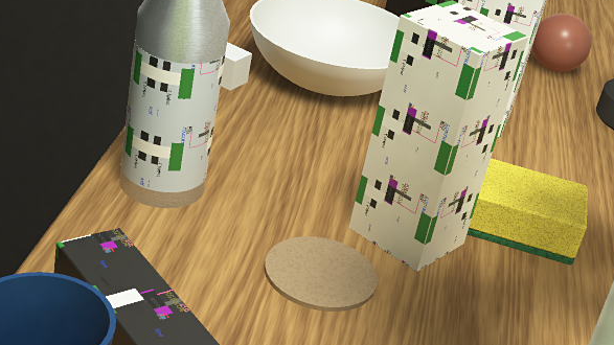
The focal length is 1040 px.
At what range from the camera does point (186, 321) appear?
2.118 ft

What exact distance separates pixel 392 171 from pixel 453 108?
0.081 m

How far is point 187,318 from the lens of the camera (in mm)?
648

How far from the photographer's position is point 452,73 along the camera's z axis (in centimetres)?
72.4

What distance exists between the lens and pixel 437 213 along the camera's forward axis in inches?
30.61

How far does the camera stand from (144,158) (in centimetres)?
79.2

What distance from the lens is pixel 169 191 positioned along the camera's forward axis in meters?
0.805

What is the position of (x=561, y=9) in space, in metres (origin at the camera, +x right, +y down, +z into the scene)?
(0.337, -0.216, 1.369)

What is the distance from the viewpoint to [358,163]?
3.038 feet

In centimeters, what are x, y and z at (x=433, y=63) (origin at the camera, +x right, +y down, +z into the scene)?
(9.0, -7.7, 73.2)

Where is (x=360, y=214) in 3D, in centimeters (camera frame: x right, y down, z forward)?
(4.2, 3.3, 82.2)

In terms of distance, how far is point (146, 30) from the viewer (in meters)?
0.745

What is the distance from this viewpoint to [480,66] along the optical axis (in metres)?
0.714
